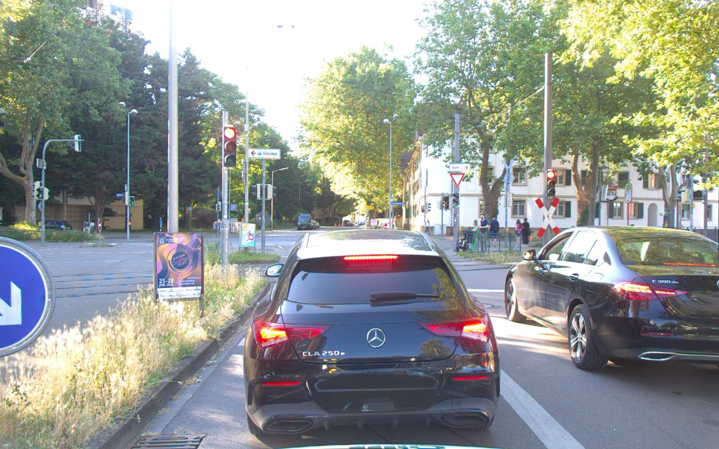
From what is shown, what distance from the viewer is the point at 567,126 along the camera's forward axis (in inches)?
1316

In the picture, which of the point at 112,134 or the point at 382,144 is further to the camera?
the point at 382,144

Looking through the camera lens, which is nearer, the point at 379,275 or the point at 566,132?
the point at 379,275

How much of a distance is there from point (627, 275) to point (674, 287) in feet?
1.66

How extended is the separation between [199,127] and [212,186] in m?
6.07

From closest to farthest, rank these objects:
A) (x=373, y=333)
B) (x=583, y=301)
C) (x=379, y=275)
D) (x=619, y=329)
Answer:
(x=373, y=333) < (x=379, y=275) < (x=619, y=329) < (x=583, y=301)

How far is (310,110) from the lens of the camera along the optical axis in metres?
68.4

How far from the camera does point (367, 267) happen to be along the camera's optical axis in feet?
13.1

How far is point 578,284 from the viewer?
6.56m

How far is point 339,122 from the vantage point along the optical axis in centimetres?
6256

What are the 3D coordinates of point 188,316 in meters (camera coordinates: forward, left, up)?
(8.24, 2.41, -1.24)

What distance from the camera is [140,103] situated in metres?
58.5

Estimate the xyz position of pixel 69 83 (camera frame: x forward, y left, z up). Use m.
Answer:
(44.29, 21.65, 9.60)

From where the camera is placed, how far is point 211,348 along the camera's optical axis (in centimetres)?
694

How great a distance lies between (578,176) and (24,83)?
39650mm

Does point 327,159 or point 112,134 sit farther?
point 327,159

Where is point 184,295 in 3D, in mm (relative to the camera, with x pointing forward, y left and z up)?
(8178, 2448, -967)

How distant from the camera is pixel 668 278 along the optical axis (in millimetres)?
5368

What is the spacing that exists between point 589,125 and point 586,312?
28882 mm

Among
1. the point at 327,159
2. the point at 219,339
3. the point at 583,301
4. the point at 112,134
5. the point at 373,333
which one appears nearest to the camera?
the point at 373,333

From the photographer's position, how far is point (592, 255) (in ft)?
21.6

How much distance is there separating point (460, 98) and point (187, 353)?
128 ft

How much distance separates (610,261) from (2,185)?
56.8 meters
